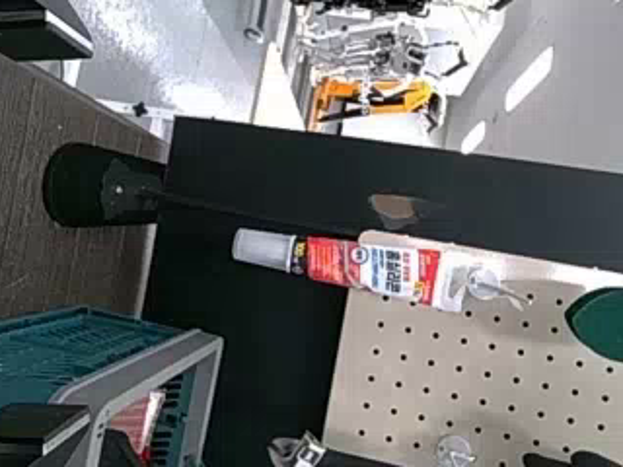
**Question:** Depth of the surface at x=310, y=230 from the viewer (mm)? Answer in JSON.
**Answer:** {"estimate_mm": 526}

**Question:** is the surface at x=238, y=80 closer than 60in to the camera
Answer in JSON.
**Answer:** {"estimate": false}

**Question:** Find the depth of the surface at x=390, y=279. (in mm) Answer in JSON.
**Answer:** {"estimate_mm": 378}

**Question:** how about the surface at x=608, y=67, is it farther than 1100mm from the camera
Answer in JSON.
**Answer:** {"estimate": true}

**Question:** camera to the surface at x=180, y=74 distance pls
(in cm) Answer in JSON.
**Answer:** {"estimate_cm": 175.4}

